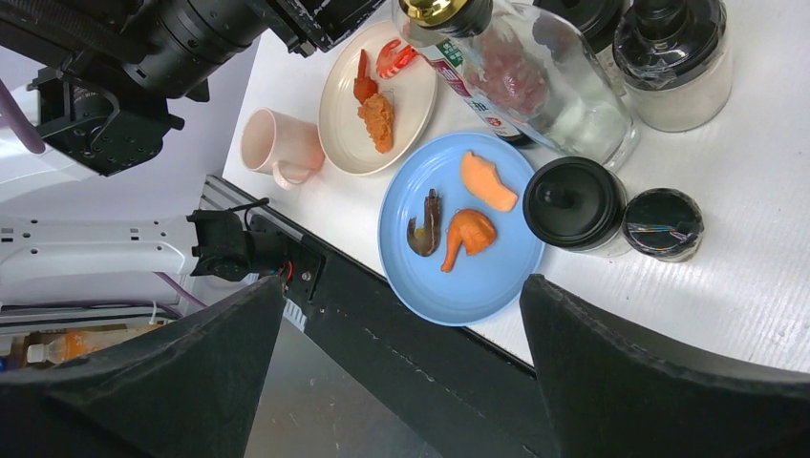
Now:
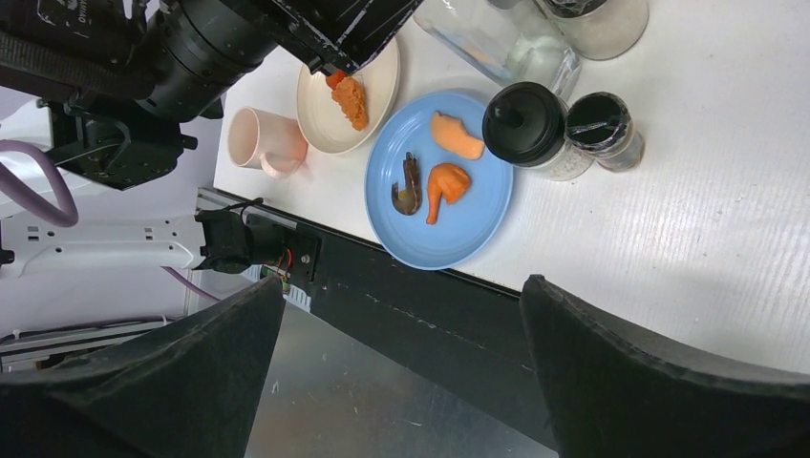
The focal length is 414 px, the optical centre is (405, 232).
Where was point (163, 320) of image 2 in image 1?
[153, 306]
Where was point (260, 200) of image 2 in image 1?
[266, 201]
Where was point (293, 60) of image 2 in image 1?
[322, 62]
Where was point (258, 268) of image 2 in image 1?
[255, 276]
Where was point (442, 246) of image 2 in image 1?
[455, 298]
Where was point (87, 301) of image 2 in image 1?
[76, 280]
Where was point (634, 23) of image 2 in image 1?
[715, 101]
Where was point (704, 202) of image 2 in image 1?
[763, 318]
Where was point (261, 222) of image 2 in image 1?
[264, 228]
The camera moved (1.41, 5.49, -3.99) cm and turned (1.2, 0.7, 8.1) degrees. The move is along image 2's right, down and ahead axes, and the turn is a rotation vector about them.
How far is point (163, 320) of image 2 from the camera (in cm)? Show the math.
Match in image 1: (153, 306)
Lens distortion: small
Corrected for the turn = (153, 306) rotated by (-1.2, -0.7, -8.1) degrees = (159, 351)
Shift in y = 351 - 320 = 31 px
Pixels from centre = 351 - 232 = 119 px
Depth = (focal length * move down - pixels from centre * move ahead) / shift = (414 * 5.49 - 119 * (-3.99)) / 31 = (2272.86 - (-474.81)) / 31 = 2747.67 / 31 = 88.6 cm
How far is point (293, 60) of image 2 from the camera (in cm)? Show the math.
Match in image 1: (322, 62)
Lens distortion: small
Corrected for the turn = (322, 62) rotated by (-1.2, -0.7, -8.1) degrees = (295, 85)
Shift in y = 85 - 60 = 25 px
Pixels from centre = 85 - 232 = -147 px
Depth = (focal length * move down - pixels from centre * move ahead) / shift = (414 * 5.49 - (-147) * (-3.99)) / 25 = (2272.86 - 586.53) / 25 = 1686.33 / 25 = 67.5 cm
